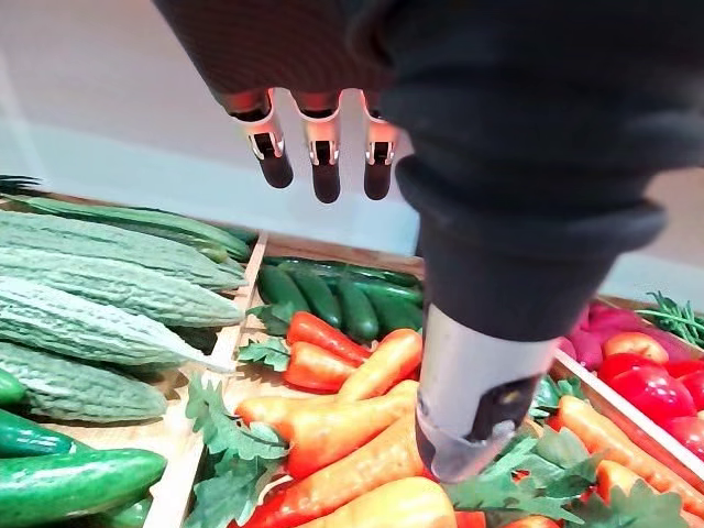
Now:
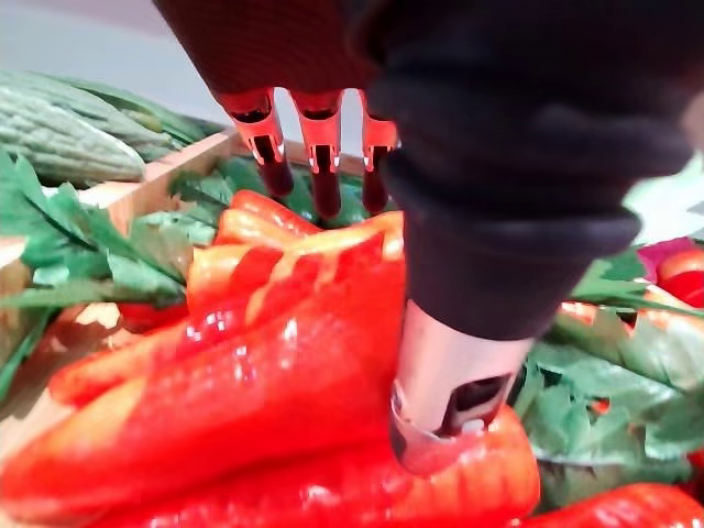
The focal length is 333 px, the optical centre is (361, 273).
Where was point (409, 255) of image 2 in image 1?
on the gripper
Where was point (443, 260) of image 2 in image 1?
on the gripper
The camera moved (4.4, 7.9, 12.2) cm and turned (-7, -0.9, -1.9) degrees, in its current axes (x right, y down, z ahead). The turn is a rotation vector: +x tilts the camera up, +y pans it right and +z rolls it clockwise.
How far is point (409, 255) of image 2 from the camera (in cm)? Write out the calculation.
Match in image 1: it moves with the camera, so can't triangulate
Depth ~ 6.4 cm
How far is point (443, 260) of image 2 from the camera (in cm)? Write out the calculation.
Match in image 1: it moves with the camera, so can't triangulate
Depth ~ 5.8 cm
